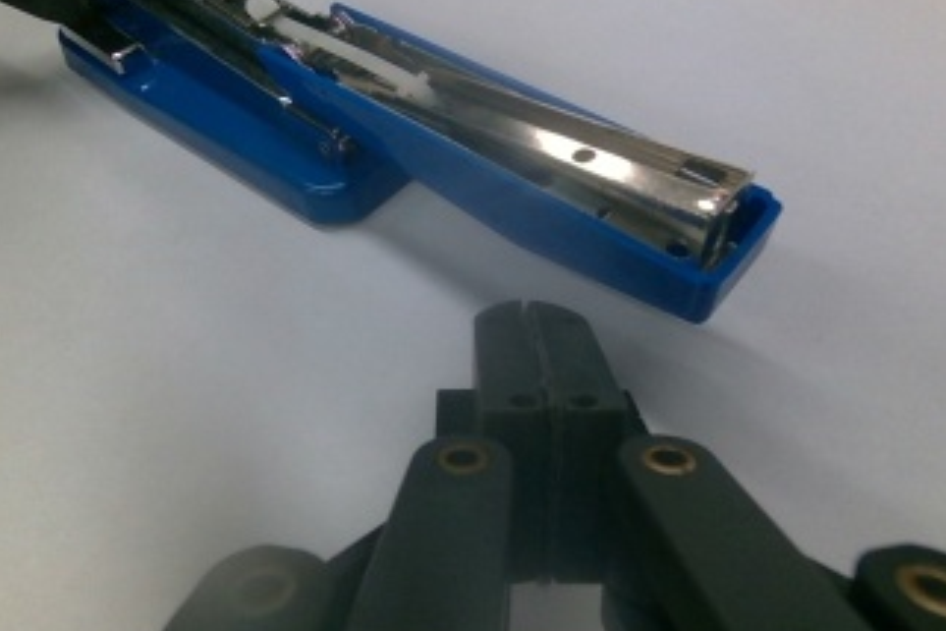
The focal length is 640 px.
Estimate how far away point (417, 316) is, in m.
0.14
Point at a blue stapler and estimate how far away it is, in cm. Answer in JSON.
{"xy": [337, 110], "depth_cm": 14.1}
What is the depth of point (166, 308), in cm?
14.3
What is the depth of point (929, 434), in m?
0.12
